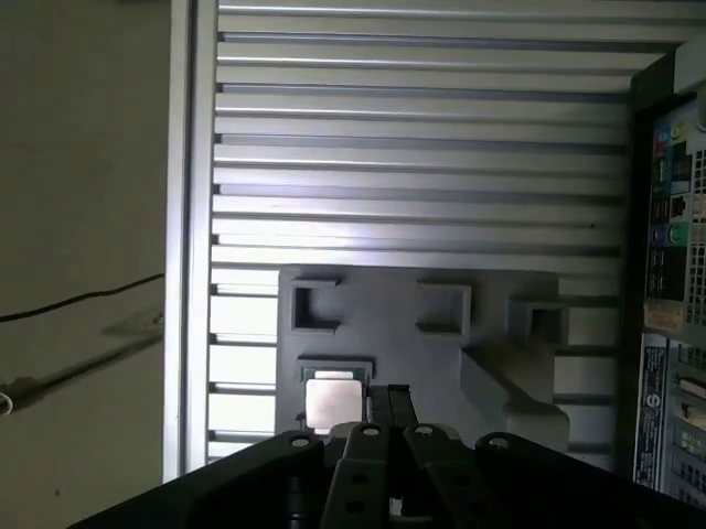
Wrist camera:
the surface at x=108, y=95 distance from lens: 45.3 inches
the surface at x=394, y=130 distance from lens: 13.4 inches
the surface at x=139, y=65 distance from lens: 45.2 inches
